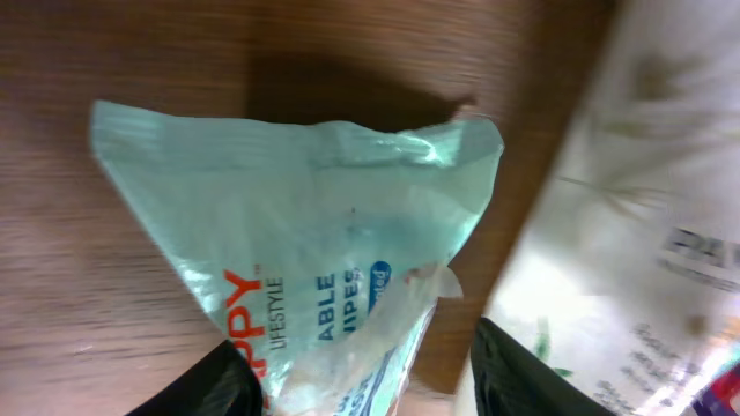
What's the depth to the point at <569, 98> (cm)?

10.0

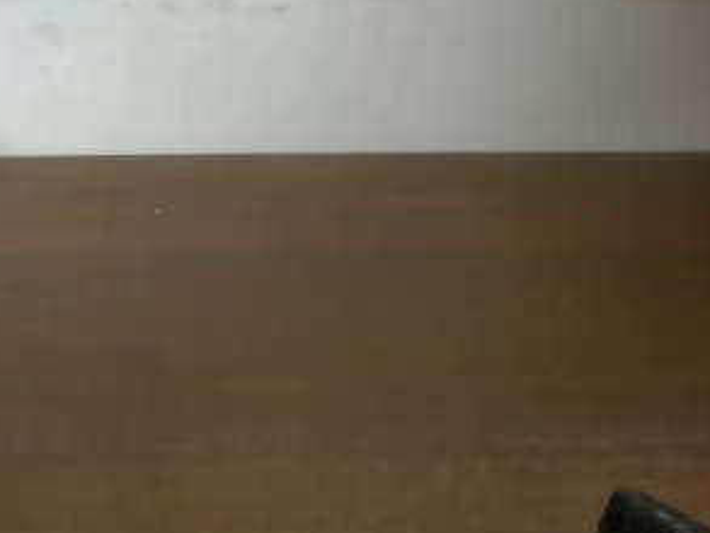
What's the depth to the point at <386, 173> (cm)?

62.6

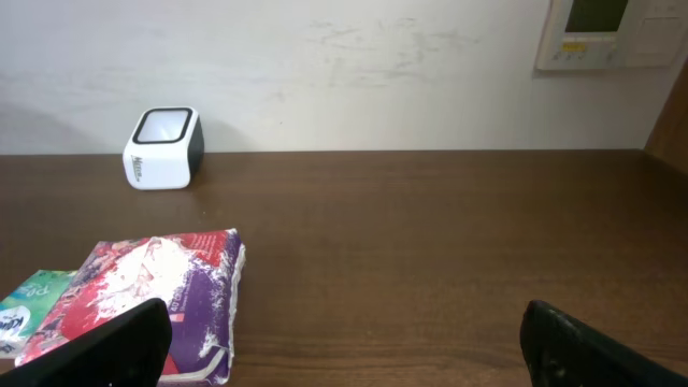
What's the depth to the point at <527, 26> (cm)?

53.8

